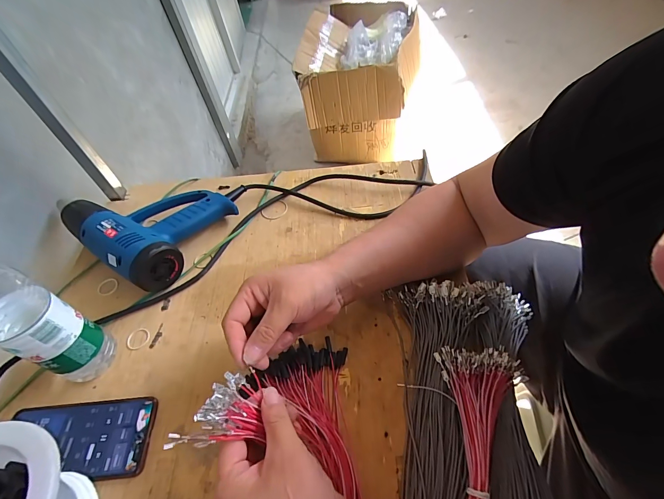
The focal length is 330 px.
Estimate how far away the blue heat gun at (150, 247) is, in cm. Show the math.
Edges: (63, 225), (238, 212)
Physical size across the view ≈ 28.1 cm
Apparent size = √((238 − 63)² + (225 − 212)²) = 175 px
Distance = focal length × physical size / apparent size = 330 × 28.1 / 175 = 53.0 cm
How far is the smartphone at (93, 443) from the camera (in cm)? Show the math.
Edges: (13, 419), (157, 405)
Physical size across the view ≈ 16.1 cm
Apparent size = √((157 − 13)² + (419 − 405)²) = 145 px
Distance = focal length × physical size / apparent size = 330 × 16.1 / 145 = 36.6 cm
